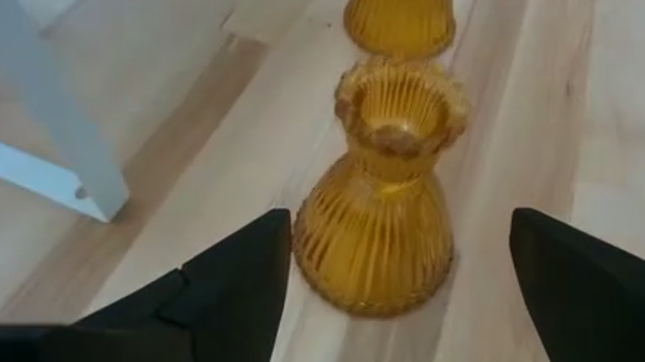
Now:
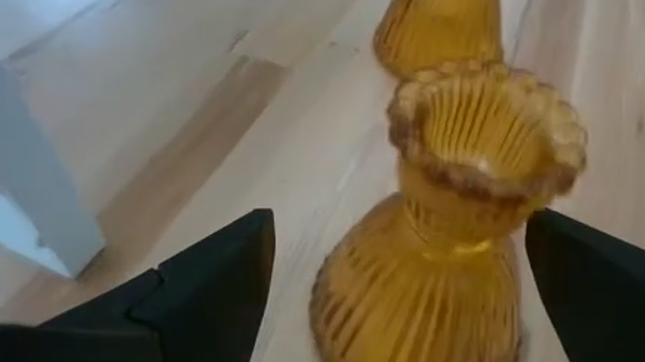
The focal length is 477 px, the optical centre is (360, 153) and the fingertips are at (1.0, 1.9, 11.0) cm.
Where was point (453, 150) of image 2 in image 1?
[384, 118]
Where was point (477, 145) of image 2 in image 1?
[402, 114]
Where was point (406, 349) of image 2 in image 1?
[360, 262]
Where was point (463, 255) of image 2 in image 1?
[398, 191]
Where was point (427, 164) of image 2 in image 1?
[358, 132]
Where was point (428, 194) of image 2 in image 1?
[366, 152]
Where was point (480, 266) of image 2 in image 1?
[411, 195]
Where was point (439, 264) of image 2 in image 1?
[381, 202]
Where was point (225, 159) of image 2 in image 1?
[221, 123]
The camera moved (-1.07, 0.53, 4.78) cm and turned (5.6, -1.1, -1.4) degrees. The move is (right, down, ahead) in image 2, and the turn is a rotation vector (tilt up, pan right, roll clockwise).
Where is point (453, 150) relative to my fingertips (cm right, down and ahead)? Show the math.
Match in image 1: (384, 118)
Lens distortion: small
Corrected for the turn = (384, 118) rotated by (-5.6, 1.1, 1.4) degrees = (393, 165)
Parallax in x = 393 - 453 = -60 px
Pixels from centre = 393 - 360 = 33 px
Depth = (focal length * move right - pixels from centre * move ahead) / parallax = (477 * (-1.07) - 33 * 4.78) / (-60) = (-510.39 - 157.74) / (-60) = -668.13 / (-60) = 11.1 cm
Right of the camera = (x - centre x) * depth / focal length = (453 - 360) * 11.1 / 477 = 2.2 cm
Down from the camera = (y - centre y) * depth / focal length = (150 - 153) * 11.1 / 477 = -0.1 cm
Offset = (right, down, depth) - fingertips = (2.2, -0.1, 11.1) - (1.0, 1.9, 11.0) = (1.2, -2.0, 0.1) cm
If I closed now, would that point be between the fingertips? no
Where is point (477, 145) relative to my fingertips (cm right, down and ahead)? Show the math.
Match in image 1: (402, 114)
Lens distortion: small
Corrected for the turn = (402, 114) rotated by (-5.6, 1.1, 1.4) degrees = (411, 162)
Parallax in x = 411 - 477 = -66 px
Pixels from centre = 411 - 360 = 51 px
Depth = (focal length * move right - pixels from centre * move ahead) / parallax = (477 * (-1.07) - 51 * 4.78) / (-66) = (-510.39 - 243.78) / (-66) = -754.17 / (-66) = 11.4 cm
Right of the camera = (x - centre x) * depth / focal length = (477 - 360) * 11.4 / 477 = 2.8 cm
Down from the camera = (y - centre y) * depth / focal length = (145 - 153) * 11.4 / 477 = -0.2 cm
Offset = (right, down, depth) - fingertips = (2.8, -0.2, 11.4) - (1.0, 1.9, 11.0) = (1.8, -2.1, 0.4) cm
If I closed now, would that point be between the fingertips? maybe
